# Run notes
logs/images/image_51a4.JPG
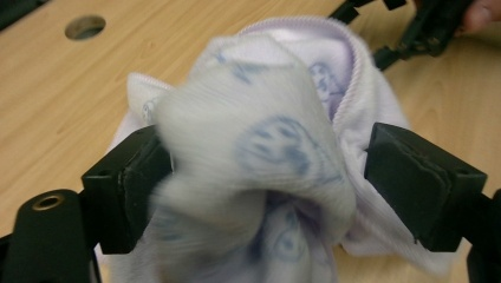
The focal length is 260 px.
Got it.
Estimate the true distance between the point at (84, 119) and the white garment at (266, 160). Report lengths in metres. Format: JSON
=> {"result_m": 0.242}
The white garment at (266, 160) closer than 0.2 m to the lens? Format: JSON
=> {"result": true}
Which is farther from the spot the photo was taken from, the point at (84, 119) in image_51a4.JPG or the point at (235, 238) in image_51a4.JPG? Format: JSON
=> {"result": "point at (84, 119) in image_51a4.JPG"}
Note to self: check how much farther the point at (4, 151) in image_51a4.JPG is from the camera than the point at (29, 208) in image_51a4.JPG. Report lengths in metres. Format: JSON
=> {"result_m": 0.174}
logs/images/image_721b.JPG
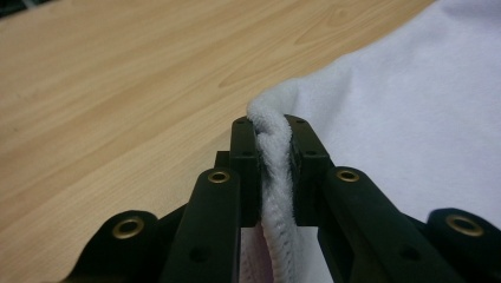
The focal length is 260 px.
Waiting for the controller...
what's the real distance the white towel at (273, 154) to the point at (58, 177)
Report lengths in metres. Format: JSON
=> {"result_m": 0.135}
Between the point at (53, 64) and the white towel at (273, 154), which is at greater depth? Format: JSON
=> {"result": "point at (53, 64)"}
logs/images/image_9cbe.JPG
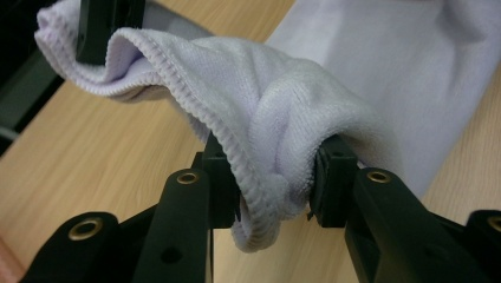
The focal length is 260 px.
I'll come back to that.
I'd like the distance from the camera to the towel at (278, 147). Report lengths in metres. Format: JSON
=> {"result_m": 0.089}
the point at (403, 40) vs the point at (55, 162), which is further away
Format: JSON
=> {"result": "point at (55, 162)"}
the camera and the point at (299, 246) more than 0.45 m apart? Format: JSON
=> {"result": false}
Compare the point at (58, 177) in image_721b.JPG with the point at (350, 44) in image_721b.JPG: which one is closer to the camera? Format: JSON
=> {"result": "point at (58, 177) in image_721b.JPG"}
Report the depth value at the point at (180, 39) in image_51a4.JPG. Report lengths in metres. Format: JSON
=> {"result_m": 0.309}
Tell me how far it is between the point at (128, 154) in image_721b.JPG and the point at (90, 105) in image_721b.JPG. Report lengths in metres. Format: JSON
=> {"result_m": 0.052}
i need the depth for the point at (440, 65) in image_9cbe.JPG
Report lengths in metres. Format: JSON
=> {"result_m": 0.206}
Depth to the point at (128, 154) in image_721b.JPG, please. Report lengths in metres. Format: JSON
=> {"result_m": 0.160}
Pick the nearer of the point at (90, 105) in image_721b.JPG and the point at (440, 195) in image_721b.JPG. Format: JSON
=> {"result": "point at (440, 195) in image_721b.JPG"}
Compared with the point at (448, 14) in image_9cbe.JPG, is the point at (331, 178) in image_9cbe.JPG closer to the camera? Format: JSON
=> {"result": true}
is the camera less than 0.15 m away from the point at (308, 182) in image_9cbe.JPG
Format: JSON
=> {"result": true}
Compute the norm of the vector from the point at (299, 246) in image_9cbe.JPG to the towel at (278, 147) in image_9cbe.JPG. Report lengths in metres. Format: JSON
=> {"result_m": 0.123}
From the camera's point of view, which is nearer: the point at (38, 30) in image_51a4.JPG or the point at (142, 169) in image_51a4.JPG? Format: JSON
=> {"result": "point at (142, 169) in image_51a4.JPG"}
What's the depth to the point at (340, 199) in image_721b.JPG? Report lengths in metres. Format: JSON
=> {"result_m": 0.065}
